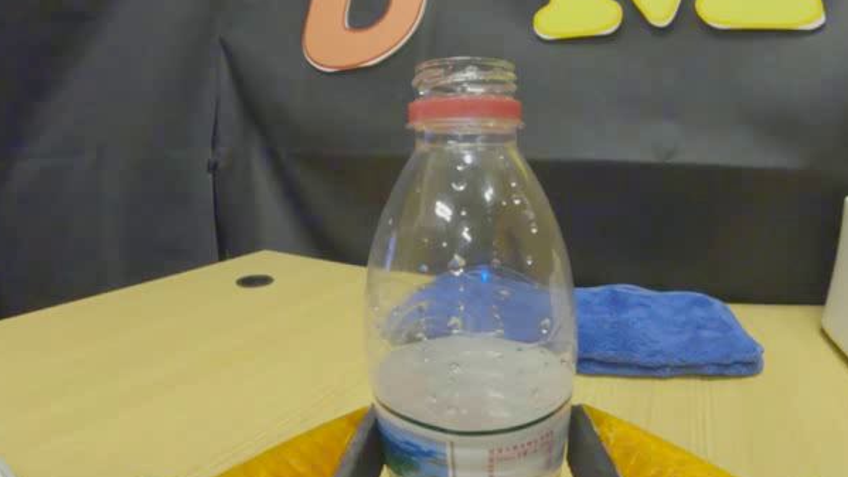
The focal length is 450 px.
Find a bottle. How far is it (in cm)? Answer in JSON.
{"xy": [472, 293], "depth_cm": 10.2}
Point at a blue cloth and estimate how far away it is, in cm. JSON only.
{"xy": [647, 333], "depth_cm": 37.3}
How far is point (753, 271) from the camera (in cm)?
43.3
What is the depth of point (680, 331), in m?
0.374
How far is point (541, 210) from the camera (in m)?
0.114
